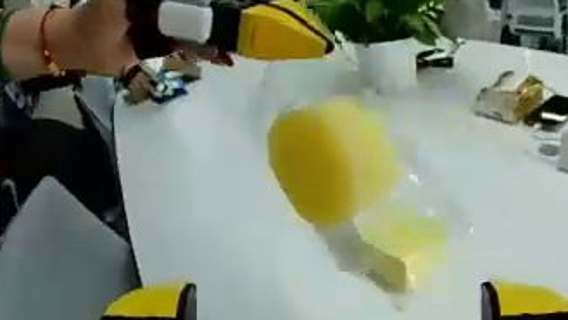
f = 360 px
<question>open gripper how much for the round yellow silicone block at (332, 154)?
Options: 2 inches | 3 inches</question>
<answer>3 inches</answer>
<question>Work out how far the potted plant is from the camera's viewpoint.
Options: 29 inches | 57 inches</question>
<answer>29 inches</answer>
